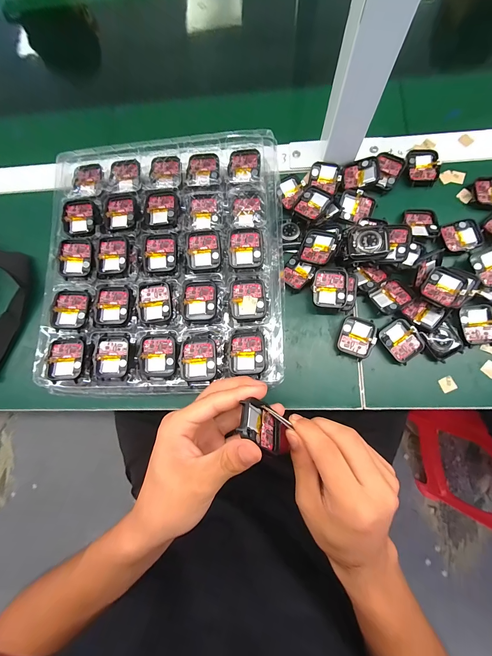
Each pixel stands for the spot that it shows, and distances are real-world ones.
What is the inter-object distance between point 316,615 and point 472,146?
54.7 cm

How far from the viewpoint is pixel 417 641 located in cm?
22.7

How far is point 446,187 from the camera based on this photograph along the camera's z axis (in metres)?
0.327

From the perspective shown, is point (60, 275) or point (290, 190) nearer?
point (60, 275)

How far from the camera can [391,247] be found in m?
0.290

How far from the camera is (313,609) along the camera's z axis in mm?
248

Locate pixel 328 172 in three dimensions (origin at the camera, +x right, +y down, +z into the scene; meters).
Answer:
(0.105, -0.197, 0.333)

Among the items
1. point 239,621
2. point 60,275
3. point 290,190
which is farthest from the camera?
point 290,190

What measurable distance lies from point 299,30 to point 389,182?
0.506 meters

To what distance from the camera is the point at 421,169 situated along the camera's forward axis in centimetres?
32.5

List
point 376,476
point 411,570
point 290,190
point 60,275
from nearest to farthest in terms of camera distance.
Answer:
1. point 376,476
2. point 60,275
3. point 290,190
4. point 411,570

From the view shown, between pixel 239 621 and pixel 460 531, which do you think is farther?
pixel 460 531

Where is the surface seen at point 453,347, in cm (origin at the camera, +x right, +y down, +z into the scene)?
(22.6, 2.1, 28.6)

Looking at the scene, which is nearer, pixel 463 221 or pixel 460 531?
pixel 463 221

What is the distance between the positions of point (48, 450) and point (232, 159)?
1.198 meters

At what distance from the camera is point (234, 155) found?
0.315 m

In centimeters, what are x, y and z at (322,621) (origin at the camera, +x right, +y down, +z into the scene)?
(7.0, 26.7, 23.9)

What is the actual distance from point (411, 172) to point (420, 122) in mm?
84

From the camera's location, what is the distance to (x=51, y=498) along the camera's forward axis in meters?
0.977

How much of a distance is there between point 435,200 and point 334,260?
15.2 centimetres

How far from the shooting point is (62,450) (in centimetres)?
100.0

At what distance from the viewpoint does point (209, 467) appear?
0.647 feet

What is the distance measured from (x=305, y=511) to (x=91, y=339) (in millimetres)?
267
